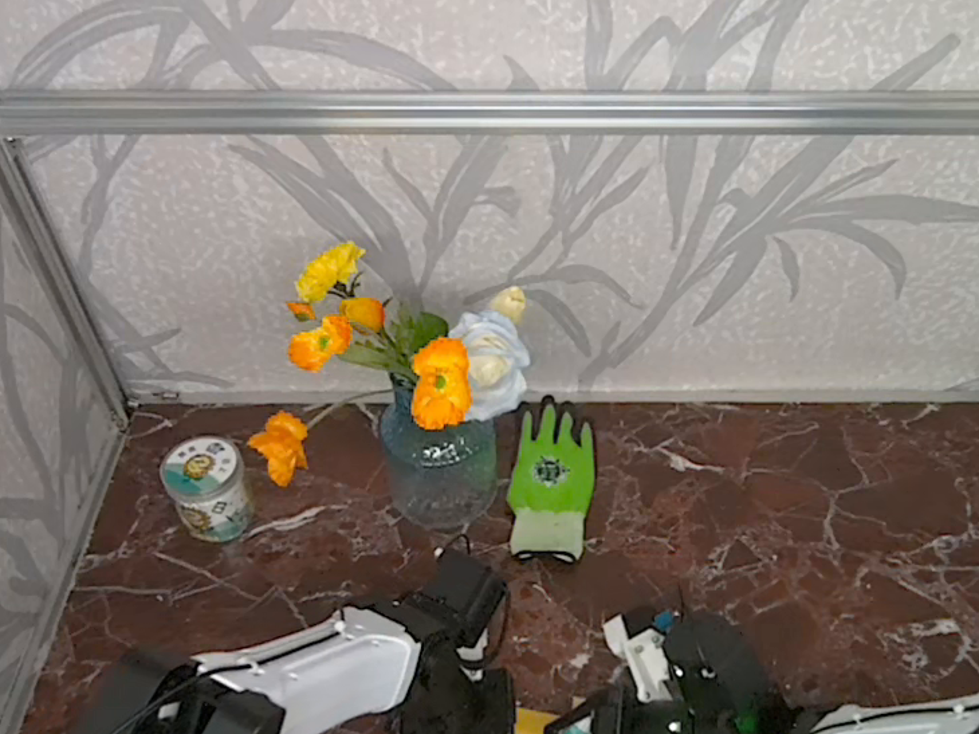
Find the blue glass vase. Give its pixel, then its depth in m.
(443, 481), 1.112 m
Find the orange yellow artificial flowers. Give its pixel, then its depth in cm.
(472, 368), 79.8 cm
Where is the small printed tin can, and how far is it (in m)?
(209, 489), 1.050 m
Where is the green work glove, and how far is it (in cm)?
(550, 489), 113.7 cm
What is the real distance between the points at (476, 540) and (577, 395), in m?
0.274
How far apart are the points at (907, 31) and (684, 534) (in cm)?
54.6
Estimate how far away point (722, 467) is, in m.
1.164
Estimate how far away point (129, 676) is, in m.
0.511
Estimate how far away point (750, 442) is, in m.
1.196
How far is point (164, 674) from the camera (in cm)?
50.9
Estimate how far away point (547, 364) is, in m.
1.232
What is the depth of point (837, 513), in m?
1.121
